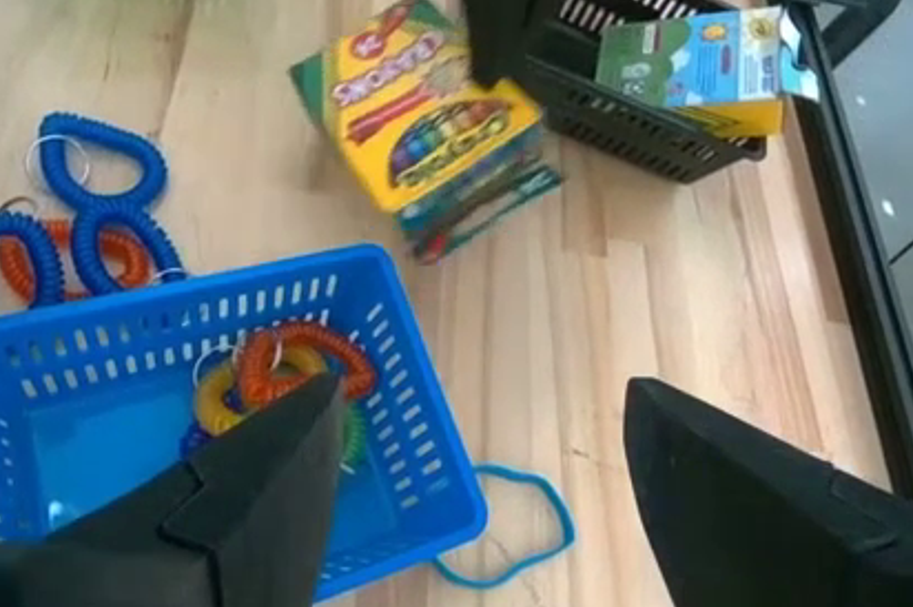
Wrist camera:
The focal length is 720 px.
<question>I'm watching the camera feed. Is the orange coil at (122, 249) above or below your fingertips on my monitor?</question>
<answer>Above.</answer>
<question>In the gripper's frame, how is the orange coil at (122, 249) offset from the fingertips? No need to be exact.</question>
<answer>Left: 14cm, down: 4cm, forward: 19cm.</answer>
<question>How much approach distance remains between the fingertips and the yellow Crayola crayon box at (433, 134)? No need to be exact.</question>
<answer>19cm.</answer>
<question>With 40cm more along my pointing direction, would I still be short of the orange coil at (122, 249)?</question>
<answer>No.</answer>
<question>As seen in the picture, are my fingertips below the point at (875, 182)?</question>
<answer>Yes.</answer>
